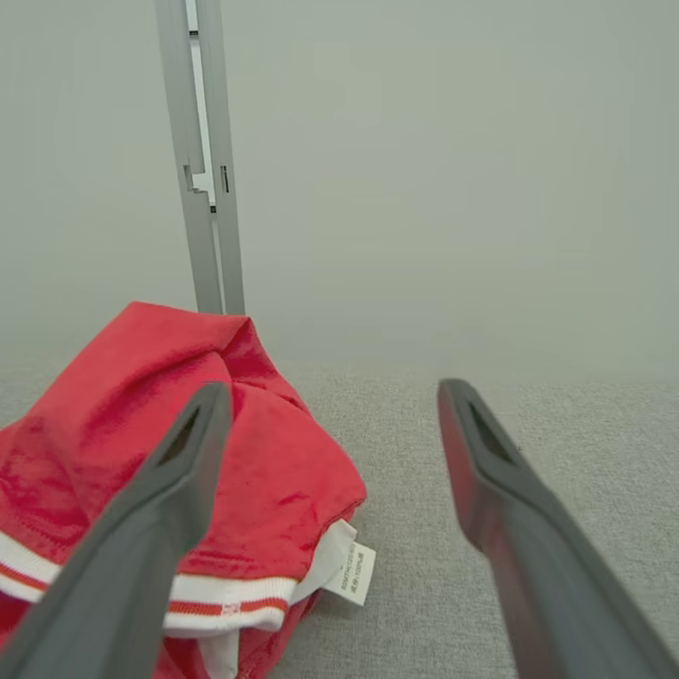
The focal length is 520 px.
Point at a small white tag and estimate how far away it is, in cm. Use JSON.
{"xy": [350, 581], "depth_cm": 24.2}
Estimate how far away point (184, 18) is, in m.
0.642
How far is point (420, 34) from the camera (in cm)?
62.9
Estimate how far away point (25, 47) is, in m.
0.668
